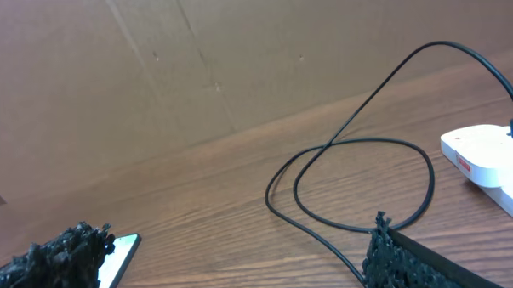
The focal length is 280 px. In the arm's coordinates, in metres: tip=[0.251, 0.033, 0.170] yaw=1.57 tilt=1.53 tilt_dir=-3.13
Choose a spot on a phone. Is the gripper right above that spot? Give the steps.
Phone: pixel (113, 268)
Spot straight below the gripper: below the picture
Error right in the picture ≈ -0.264 m
Error up in the picture ≈ 0.194 m
Picture right, in the arm's axes = (cos(yaw), sin(yaw)) = (cos(1.57), sin(1.57)) = (0.001, 1.000)
Picture up, in the arm's axes = (-sin(yaw), cos(yaw)) = (-1.000, 0.001)
Move = error right × picture right + error up × picture up = -0.264 × (0.001, 1.000) + 0.194 × (-1.000, 0.001) = (-0.194, -0.264) m
Goal = tip + move = (0.251, 0.033) + (-0.194, -0.264) = (0.057, -0.231) m
Distance to move = √((-0.194)² + (-0.264)²) = 0.328 m
Lined up (within 0.02 m)? 0.328 ≥ 0.02, so no
